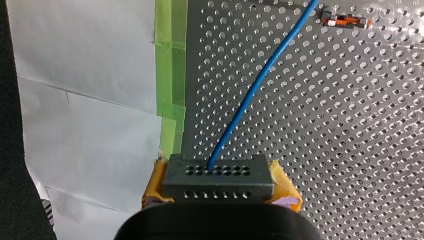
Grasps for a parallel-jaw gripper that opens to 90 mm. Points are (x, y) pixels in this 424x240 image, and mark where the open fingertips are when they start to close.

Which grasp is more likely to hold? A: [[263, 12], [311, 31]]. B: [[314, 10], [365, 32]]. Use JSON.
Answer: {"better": "B", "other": "misses"}

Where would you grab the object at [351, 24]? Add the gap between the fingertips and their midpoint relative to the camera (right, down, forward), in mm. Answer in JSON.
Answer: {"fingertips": [[336, 37], [344, 1]], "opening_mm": 31, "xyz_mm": [118, -100, 280]}

